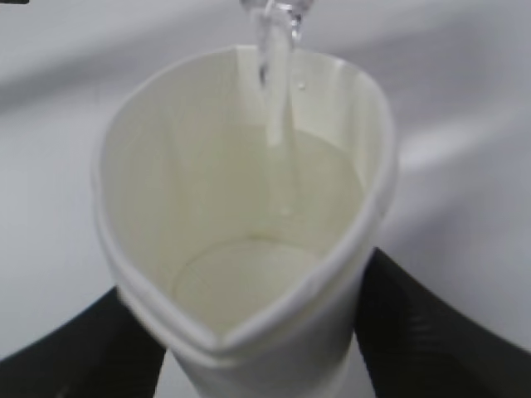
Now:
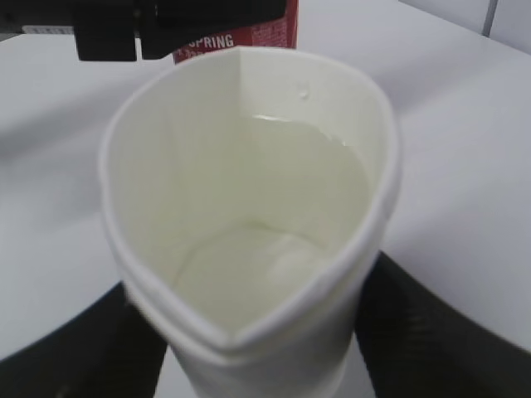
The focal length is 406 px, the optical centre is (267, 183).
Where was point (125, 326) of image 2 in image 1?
on the gripper
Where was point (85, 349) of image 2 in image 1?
on the gripper
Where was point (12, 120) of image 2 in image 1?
[97, 49]
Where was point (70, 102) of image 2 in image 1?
[152, 35]
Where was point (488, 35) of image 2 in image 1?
out of view
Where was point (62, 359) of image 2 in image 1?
on the gripper
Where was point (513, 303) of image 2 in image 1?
out of view
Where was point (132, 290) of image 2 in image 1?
on the gripper
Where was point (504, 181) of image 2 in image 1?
out of view
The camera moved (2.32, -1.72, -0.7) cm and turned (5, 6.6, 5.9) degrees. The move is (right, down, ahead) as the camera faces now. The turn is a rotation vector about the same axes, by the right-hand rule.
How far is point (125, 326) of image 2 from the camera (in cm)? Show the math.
Match in image 1: it moves with the camera, so can't triangulate
Estimated depth ≈ 7.9 cm
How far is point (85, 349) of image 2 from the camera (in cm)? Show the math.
Match in image 1: it moves with the camera, so can't triangulate
Estimated depth ≈ 7.0 cm
